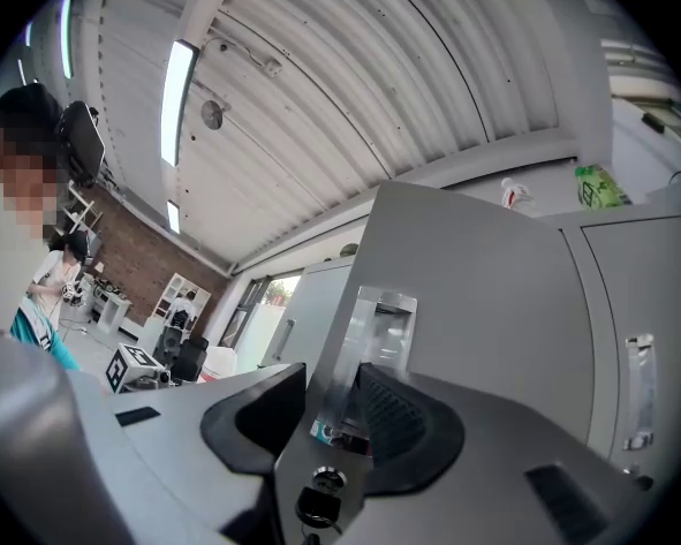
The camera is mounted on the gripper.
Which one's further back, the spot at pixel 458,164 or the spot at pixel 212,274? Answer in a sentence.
As for the spot at pixel 458,164 and the spot at pixel 212,274, the farther away is the spot at pixel 212,274.
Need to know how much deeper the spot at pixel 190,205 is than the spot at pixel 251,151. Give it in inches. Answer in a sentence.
The spot at pixel 190,205 sits deeper in the scene than the spot at pixel 251,151, by 39.3 inches.
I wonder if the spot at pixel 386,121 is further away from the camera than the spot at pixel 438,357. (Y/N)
Y.
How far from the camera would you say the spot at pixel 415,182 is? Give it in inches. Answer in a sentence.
The distance from the camera to the spot at pixel 415,182 comes out to 40.2 inches.
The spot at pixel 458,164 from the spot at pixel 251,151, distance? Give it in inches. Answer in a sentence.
The spot at pixel 458,164 and the spot at pixel 251,151 sit about 64.8 inches from each other.
